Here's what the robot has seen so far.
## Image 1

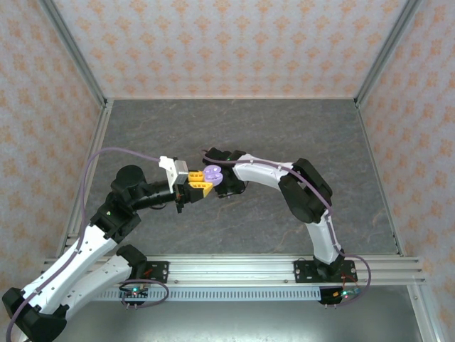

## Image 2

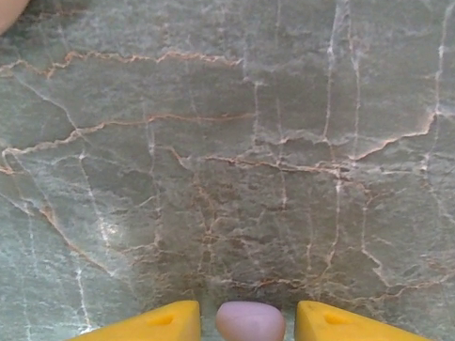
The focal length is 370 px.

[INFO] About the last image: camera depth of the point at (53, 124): 3.3 inches.
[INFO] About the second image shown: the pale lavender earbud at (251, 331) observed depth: 3.2 inches.
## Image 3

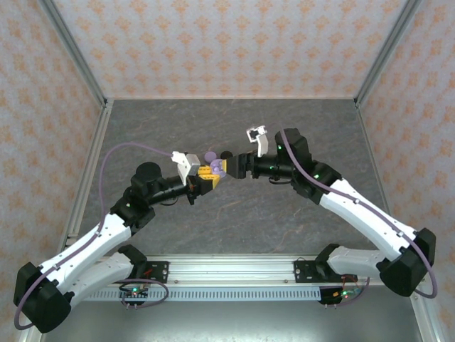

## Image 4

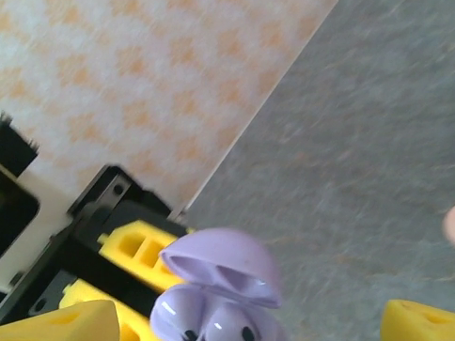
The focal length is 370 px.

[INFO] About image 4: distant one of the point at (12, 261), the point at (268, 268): The point at (12, 261).
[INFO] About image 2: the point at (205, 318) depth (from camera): 3.7 inches.
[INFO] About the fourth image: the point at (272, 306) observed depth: 4.5 inches.
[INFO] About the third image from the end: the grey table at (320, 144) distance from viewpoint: 3.1 inches.
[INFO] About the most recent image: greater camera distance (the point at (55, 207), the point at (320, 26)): The point at (320, 26).
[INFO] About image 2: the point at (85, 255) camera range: 3.6 inches.
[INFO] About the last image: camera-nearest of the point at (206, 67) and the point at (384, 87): The point at (384, 87).
